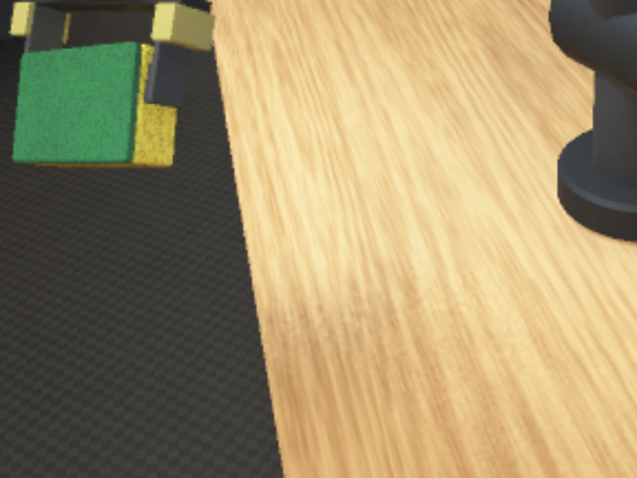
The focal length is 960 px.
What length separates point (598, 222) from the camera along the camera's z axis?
736 millimetres

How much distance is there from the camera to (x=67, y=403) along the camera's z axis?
1.61m

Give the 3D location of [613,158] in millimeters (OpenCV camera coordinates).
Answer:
(231, -63, 728)

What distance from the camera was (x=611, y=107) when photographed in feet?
2.31

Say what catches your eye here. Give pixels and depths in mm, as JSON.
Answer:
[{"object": "sponge", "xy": [91, 109], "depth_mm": 504}]

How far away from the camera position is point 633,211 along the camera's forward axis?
2.340 ft

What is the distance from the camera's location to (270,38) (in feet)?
3.67

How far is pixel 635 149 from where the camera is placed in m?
0.71

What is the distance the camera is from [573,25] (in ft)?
2.25

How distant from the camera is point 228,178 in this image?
2.09 meters

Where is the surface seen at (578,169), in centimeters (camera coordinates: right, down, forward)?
(21.2, -5.7, 76.1)
